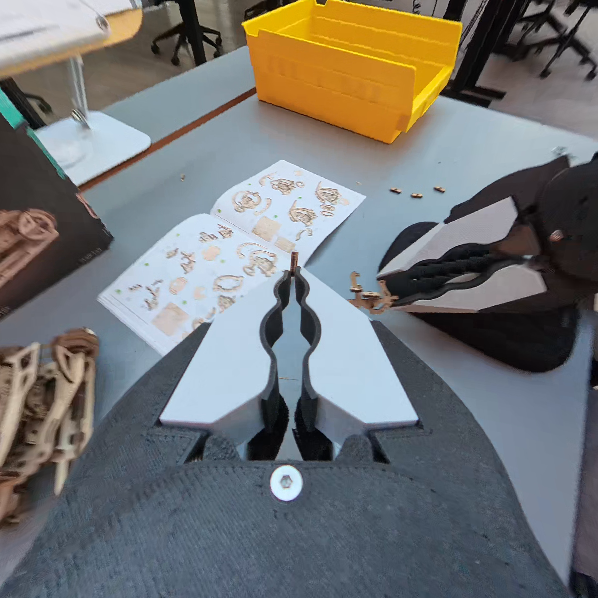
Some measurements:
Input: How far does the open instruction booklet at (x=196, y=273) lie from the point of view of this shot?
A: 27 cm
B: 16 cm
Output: A
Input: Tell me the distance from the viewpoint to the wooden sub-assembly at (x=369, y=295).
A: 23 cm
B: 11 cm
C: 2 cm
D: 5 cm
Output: A
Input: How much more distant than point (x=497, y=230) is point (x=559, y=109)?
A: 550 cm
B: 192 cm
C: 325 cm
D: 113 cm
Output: B
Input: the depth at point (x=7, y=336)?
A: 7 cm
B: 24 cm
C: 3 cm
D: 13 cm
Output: B
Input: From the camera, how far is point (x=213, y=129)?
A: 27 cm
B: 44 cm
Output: B
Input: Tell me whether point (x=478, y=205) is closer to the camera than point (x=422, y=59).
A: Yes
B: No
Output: A
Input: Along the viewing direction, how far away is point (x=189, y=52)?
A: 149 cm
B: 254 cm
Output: B
